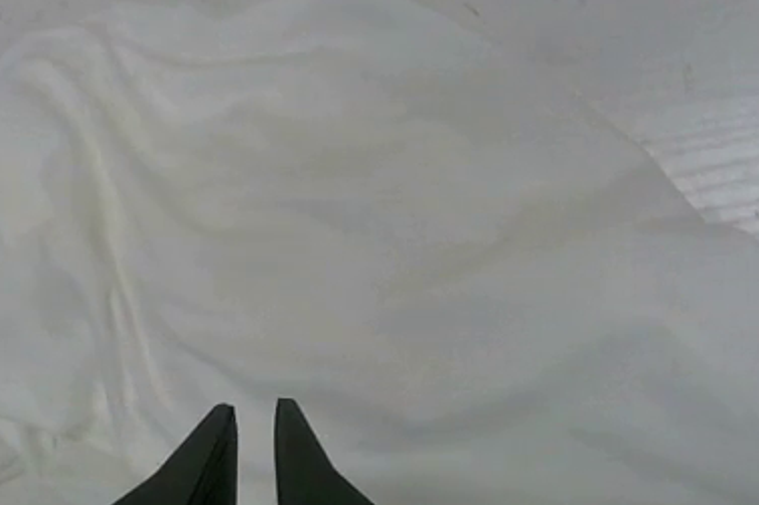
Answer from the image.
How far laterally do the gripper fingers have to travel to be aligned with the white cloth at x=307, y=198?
14 millimeters to the right.
